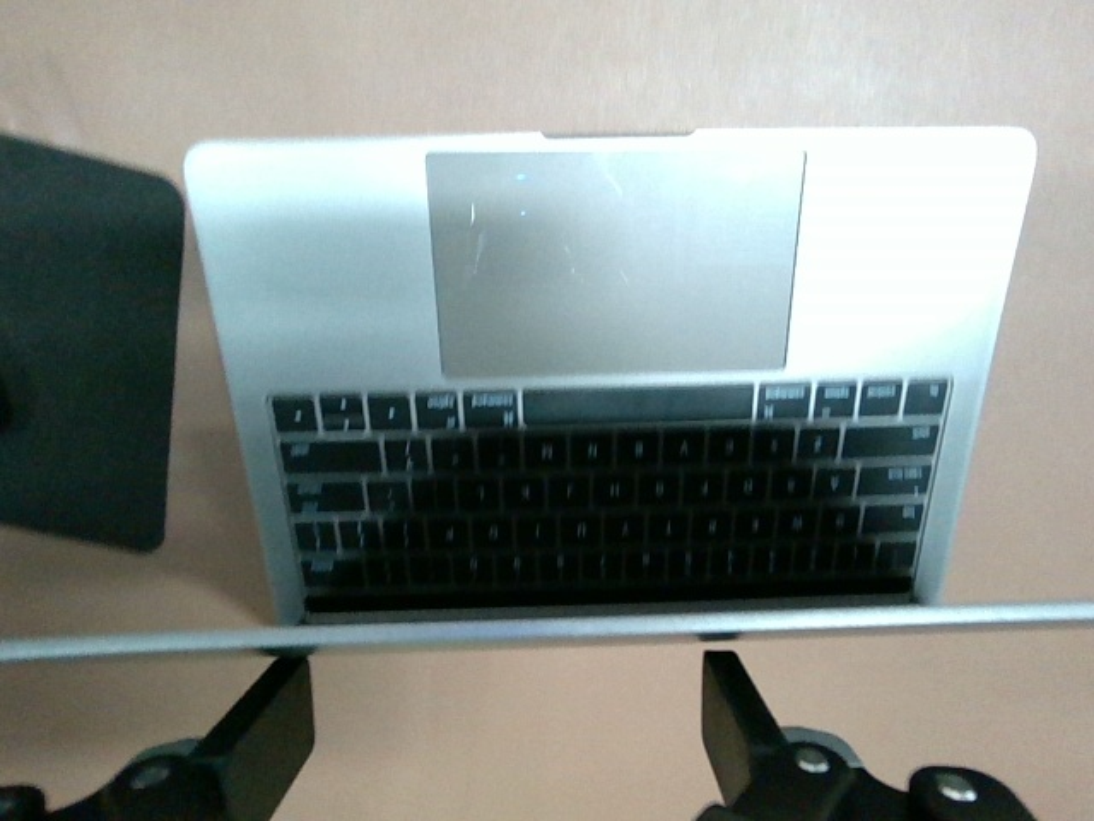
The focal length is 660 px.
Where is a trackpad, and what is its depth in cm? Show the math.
Location: (616, 259)
Endpoints: (433, 266), (793, 249)
Apparent size = √((793 − 433)² + (266 − 249)²) = 360 px
True size ≈ 13.5 cm
Depth = focal length × true size ÷ apparent size = 660 × 13.5 ÷ 360 = 24.8 cm
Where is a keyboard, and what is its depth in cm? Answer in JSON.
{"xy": [600, 496], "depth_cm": 27.9}
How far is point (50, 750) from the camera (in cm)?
32.9
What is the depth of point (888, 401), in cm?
26.9
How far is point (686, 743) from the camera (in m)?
0.338
